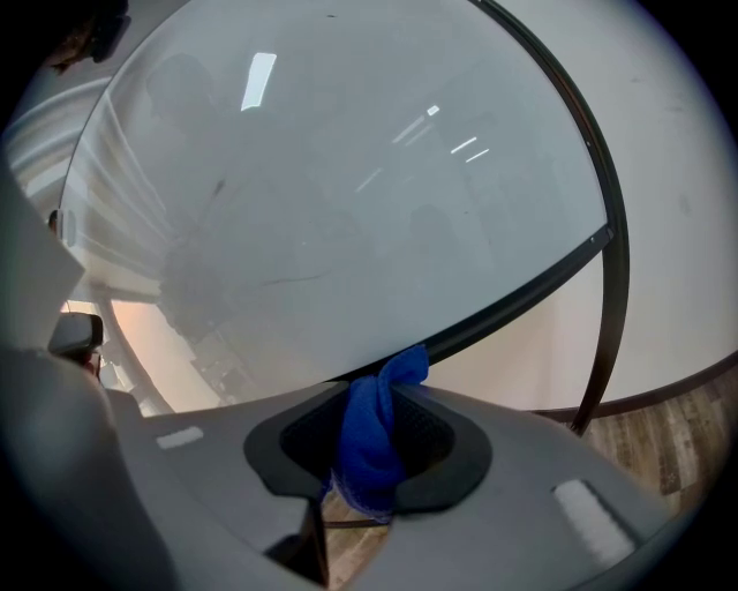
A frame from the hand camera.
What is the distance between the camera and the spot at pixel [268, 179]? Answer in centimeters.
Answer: 8.2cm
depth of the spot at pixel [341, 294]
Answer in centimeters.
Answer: 9.8cm
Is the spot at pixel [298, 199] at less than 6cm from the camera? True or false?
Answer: false
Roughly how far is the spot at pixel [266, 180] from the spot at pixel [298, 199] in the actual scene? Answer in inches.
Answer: 1.0in
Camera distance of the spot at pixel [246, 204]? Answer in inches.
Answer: 3.3in
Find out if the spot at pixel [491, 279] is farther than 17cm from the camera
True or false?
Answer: false
